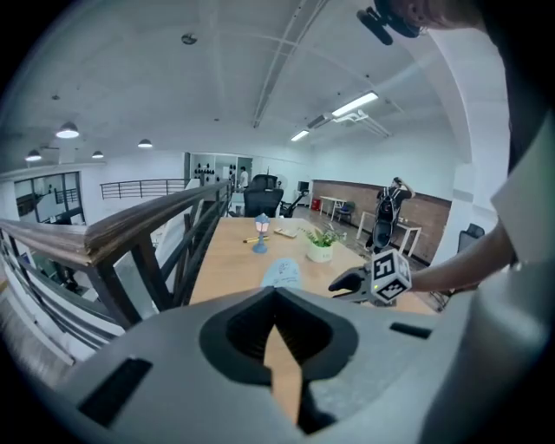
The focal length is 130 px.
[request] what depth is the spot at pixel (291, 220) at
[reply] Depth: 1.232 m.
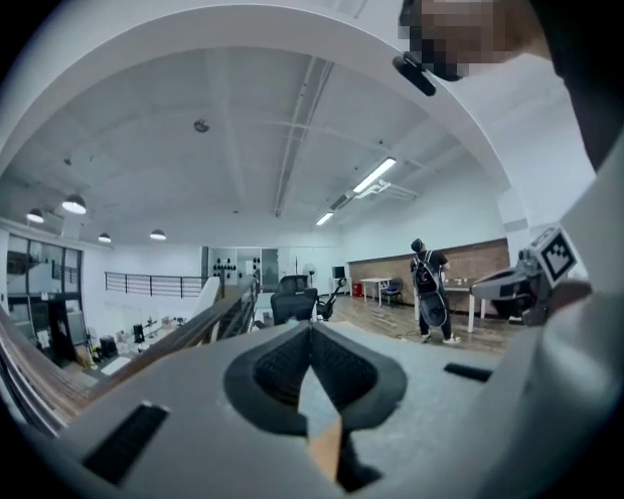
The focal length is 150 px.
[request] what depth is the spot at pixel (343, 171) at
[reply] Depth: 3.369 m.
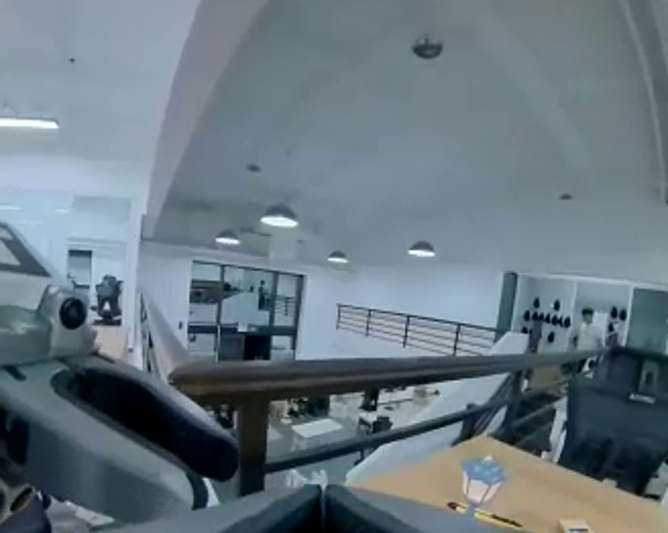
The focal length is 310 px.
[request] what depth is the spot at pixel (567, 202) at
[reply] Depth: 4.782 m.
